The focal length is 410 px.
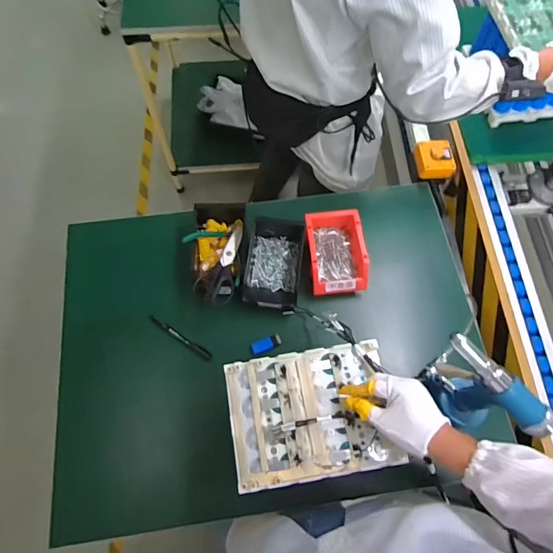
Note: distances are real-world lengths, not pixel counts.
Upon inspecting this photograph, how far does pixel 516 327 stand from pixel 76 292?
87.6 cm

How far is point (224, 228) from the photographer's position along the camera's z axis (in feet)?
2.916

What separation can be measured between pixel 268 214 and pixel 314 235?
106 millimetres

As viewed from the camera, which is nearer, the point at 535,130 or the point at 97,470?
the point at 97,470

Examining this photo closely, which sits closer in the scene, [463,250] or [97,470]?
[97,470]

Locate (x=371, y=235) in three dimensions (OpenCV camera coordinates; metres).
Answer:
(0.218, -0.093, 0.954)

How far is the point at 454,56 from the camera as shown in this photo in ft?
2.333

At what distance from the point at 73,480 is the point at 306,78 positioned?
2.860ft

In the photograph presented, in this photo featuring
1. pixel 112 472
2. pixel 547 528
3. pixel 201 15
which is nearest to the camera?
pixel 547 528

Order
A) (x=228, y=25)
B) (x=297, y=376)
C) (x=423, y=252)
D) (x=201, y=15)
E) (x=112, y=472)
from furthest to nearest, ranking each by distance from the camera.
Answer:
(x=201, y=15) → (x=228, y=25) → (x=423, y=252) → (x=112, y=472) → (x=297, y=376)

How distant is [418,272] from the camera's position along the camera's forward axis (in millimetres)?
920

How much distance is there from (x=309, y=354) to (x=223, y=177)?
61.19 inches

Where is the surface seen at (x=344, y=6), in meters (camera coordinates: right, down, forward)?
(0.107, -0.426, 0.654)

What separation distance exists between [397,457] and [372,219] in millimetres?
534

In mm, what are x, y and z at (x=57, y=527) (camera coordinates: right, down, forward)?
(-360, 412, 681)

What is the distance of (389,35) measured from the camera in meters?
0.672

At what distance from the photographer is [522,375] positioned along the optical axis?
2.547 feet

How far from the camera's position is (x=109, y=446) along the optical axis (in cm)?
72.0

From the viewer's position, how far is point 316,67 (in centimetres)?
79.1

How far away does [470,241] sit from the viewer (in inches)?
37.59

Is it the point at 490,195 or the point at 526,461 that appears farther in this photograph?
the point at 490,195

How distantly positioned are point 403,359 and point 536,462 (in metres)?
0.425

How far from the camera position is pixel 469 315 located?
2.814 ft
